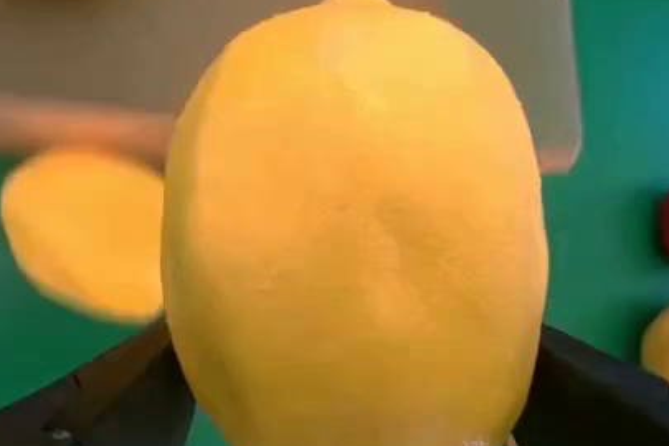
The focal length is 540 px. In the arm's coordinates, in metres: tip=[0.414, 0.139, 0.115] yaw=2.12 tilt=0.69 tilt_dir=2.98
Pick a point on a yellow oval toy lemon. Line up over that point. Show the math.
Yellow oval toy lemon: at (359, 253)
Spot straight below the gripper: (331, 334)
Error right in the picture ~ -0.018 m, after correcting for the viewing angle (in raw pixels, the point is right of the landing spot)
Error up in the picture ~ 0.012 m
Picture right, in the arm's axes = (cos(yaw), sin(yaw)) = (cos(2.12), sin(2.12)) = (-0.522, 0.853)
Picture up, in the arm's axes = (-sin(yaw), cos(yaw)) = (-0.853, -0.522)
Move = error right * picture right + error up * picture up = -0.018 * (-0.522, 0.853) + 0.012 * (-0.853, -0.522) = (-0.001, -0.022) m
Goal = tip + move = (0.414, 0.139) + (-0.001, -0.022) = (0.413, 0.117) m
Distance to move = sqrt((-0.001)**2 + (-0.022)**2) = 0.022 m
Already lined up (within 0.02 m)? 0.022 >= 0.02, so no
